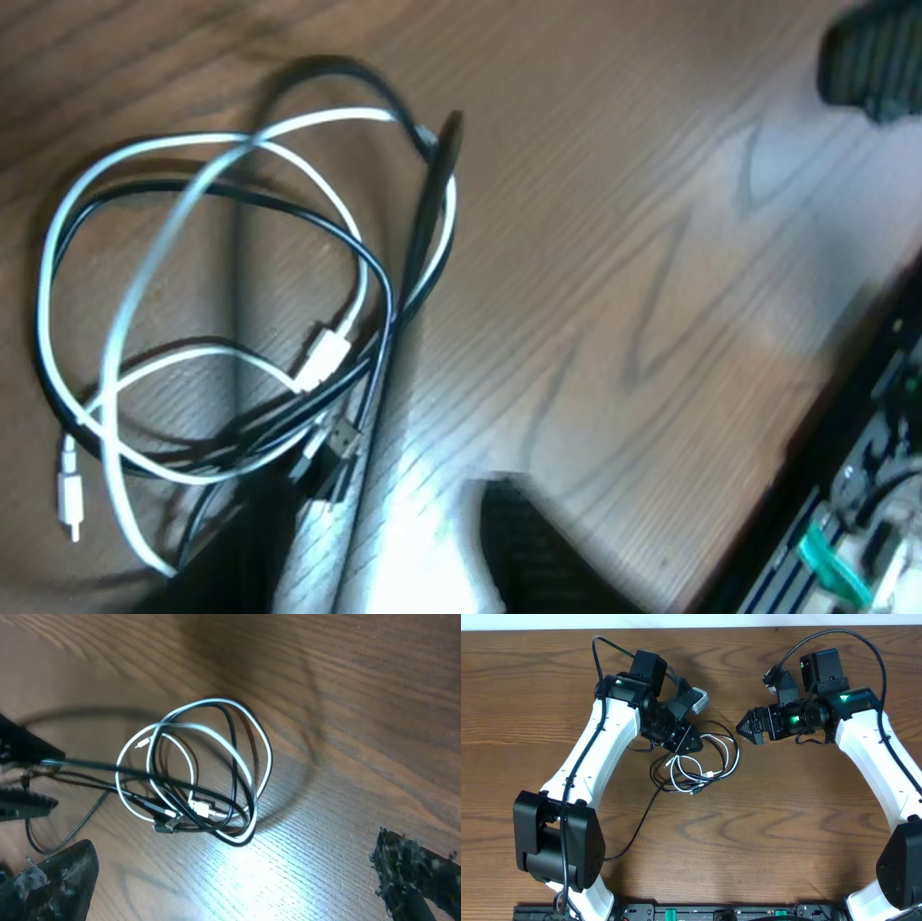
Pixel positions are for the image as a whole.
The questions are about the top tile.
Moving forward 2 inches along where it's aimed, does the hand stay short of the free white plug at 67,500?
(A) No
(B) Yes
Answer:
(B) Yes
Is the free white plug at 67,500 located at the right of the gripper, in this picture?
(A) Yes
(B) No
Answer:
(B) No
